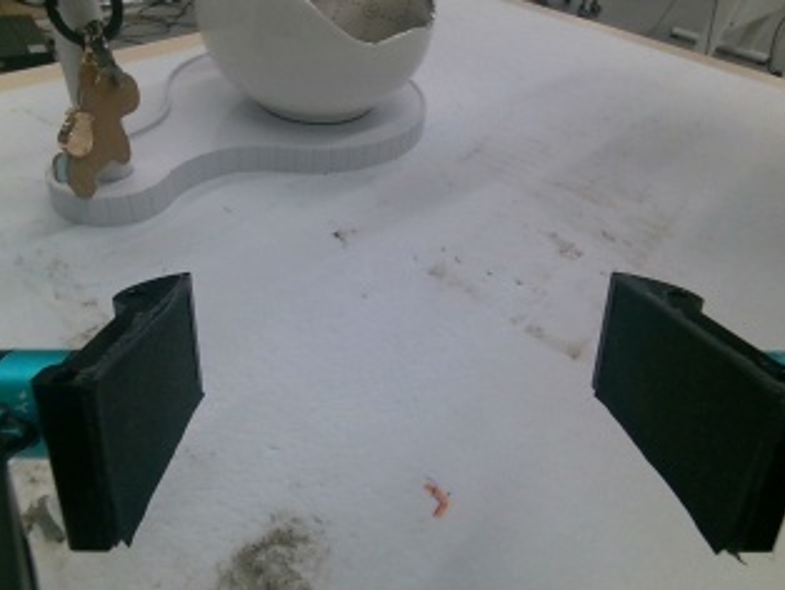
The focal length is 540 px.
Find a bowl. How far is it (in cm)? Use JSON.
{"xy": [318, 56], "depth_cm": 27.5}
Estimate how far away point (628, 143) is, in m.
0.38
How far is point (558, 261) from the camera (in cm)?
27.1
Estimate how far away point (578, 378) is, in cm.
21.5
